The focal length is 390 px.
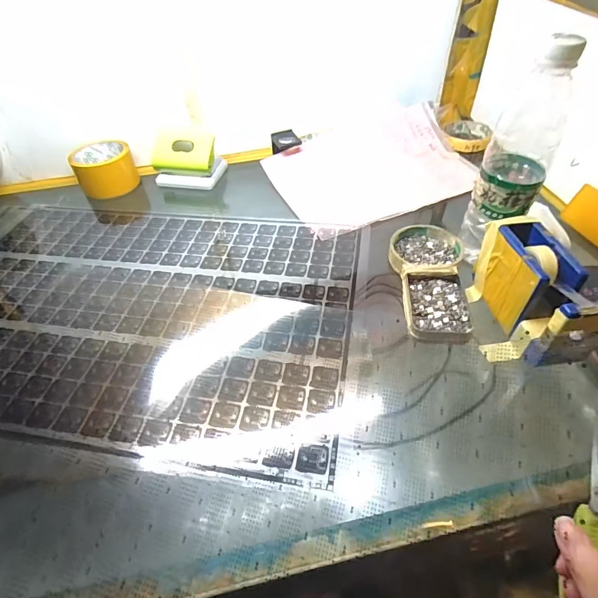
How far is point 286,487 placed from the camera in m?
0.29

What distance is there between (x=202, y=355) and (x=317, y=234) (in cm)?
23.3

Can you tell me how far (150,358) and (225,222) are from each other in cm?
24.4

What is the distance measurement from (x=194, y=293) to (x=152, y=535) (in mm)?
253

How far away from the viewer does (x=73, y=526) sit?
0.28m

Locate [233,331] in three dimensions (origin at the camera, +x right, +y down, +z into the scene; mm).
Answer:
(-70, 35, 414)

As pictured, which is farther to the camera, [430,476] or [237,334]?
[430,476]

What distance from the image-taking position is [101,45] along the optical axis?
2.140ft

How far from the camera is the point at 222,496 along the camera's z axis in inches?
11.46

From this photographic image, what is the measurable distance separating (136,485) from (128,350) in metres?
0.14

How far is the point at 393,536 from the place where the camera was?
0.27m

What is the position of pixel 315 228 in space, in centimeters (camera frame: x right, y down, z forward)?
(2.3, -9.7, 53.5)

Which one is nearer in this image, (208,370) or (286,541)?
(286,541)

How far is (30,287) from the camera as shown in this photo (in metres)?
0.48

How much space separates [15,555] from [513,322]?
45.0 cm

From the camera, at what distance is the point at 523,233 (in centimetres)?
38.8

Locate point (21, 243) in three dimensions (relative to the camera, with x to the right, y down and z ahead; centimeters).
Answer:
(-39.4, -7.9, 54.9)

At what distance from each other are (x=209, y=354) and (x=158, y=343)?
0.190 feet

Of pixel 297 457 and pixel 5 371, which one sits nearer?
pixel 297 457

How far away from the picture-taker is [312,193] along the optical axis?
23.51 inches

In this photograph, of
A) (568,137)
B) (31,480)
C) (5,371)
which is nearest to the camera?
(31,480)

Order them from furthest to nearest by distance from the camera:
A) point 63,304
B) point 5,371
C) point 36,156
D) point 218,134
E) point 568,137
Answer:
point 218,134 > point 36,156 > point 568,137 > point 63,304 > point 5,371

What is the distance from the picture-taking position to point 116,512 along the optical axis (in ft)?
0.95
